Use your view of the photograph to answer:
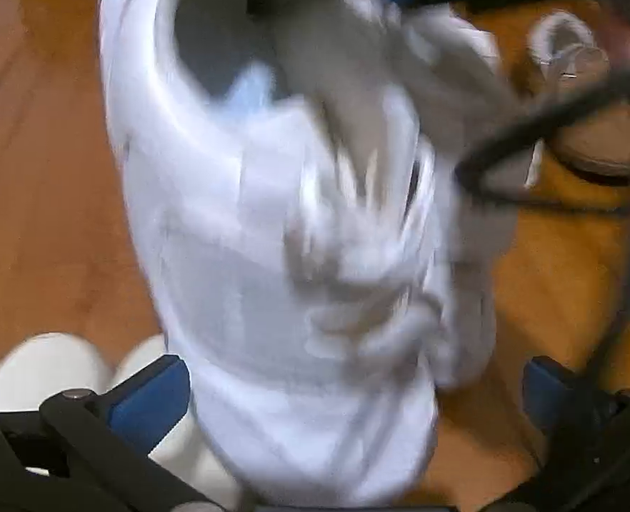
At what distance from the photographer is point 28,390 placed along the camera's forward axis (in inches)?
11.36

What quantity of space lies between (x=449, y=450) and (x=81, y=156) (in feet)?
1.41

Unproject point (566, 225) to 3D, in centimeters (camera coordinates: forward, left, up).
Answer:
(43.0, -21.8, 2.6)

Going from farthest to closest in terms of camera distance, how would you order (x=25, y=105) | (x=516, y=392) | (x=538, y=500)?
(x=25, y=105) → (x=516, y=392) → (x=538, y=500)

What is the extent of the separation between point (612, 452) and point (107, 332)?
342 mm

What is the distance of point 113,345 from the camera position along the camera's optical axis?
1.134 feet

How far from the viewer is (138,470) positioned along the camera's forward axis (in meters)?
0.07

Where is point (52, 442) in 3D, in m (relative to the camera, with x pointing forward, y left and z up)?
(0.084, 0.048, -0.034)

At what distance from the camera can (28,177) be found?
475mm

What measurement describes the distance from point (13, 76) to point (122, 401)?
71.4 centimetres

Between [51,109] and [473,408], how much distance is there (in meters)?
0.55

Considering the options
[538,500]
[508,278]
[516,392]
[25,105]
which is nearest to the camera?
[538,500]

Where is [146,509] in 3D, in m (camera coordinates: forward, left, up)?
(0.063, 0.023, -0.034)

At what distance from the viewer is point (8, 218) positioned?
436 millimetres

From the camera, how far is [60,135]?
52.7 centimetres

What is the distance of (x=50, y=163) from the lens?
48.9 centimetres

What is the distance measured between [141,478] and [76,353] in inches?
10.67

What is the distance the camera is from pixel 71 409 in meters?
0.09

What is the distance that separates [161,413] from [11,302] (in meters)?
0.32

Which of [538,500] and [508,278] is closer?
[538,500]

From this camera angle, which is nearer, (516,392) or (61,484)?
(61,484)

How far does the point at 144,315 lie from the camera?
36.4 centimetres

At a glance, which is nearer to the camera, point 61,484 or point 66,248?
point 61,484
